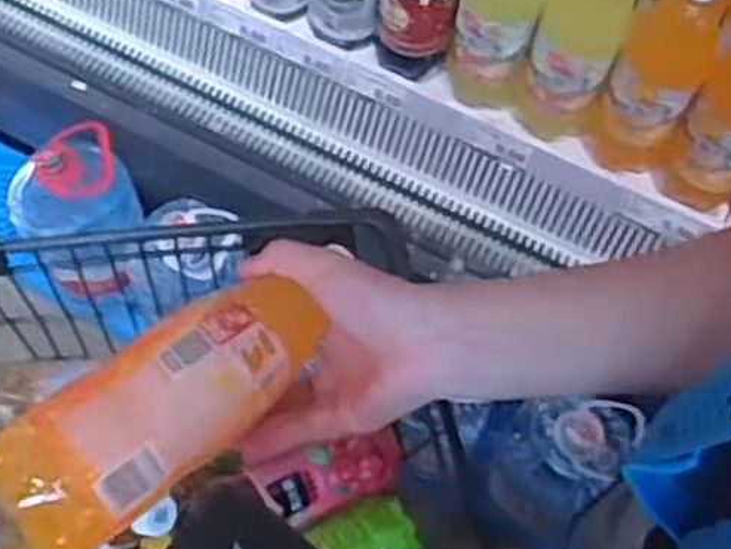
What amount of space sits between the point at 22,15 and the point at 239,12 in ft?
0.873

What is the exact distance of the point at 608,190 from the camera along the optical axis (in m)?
1.139

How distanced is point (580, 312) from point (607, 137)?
0.676 m

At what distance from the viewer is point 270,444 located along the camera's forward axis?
51.1 cm

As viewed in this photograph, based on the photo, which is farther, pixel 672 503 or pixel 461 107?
pixel 461 107

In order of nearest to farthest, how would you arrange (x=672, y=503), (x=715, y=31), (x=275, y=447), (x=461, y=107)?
1. (x=672, y=503)
2. (x=275, y=447)
3. (x=715, y=31)
4. (x=461, y=107)

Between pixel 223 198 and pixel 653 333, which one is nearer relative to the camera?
pixel 653 333

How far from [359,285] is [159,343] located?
9.8 cm

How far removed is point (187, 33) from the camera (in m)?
1.269

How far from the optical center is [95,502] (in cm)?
46.8

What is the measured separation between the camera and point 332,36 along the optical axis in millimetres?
1191

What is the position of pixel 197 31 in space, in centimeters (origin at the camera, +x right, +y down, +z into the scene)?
(-20.6, -29.8, 126.1)

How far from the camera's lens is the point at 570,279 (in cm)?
48.8

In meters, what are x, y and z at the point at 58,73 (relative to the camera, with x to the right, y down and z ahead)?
(-0.371, -0.243, 1.237)

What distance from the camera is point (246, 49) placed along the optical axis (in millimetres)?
1244

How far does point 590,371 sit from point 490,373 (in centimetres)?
4.5

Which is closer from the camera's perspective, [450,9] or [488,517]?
[450,9]

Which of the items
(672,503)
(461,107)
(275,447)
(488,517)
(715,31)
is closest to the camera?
(672,503)

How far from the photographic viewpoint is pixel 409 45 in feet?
3.710

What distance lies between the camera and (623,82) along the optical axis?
3.349 feet

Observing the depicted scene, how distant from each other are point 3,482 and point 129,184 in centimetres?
88.3

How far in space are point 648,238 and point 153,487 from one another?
2.619 ft

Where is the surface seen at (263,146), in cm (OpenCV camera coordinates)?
(-12.0, -15.0, 120.9)
